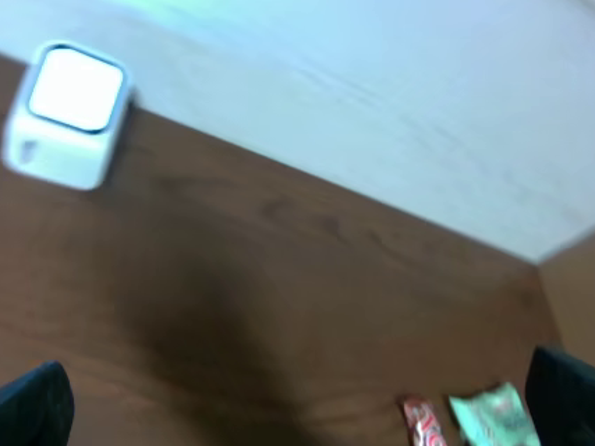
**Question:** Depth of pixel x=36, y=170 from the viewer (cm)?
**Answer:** 43.1

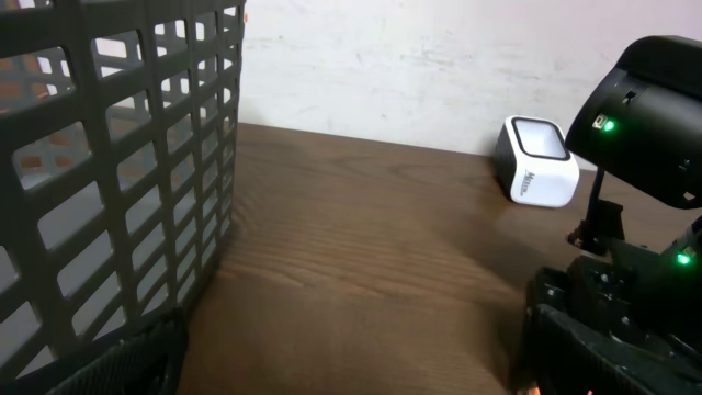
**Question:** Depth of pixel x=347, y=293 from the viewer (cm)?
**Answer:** 32.0

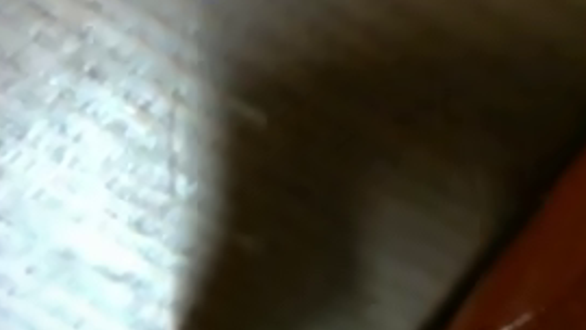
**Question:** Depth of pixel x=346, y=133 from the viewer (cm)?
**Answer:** 9.0

